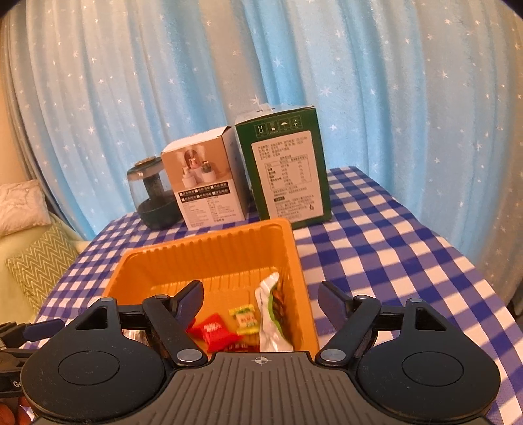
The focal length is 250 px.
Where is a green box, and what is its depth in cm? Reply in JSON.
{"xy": [280, 141], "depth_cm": 35.9}
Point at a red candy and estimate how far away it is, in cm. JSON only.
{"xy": [213, 331], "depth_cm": 25.4}
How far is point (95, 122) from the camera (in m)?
0.768
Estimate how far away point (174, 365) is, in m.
0.053
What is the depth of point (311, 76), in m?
0.541
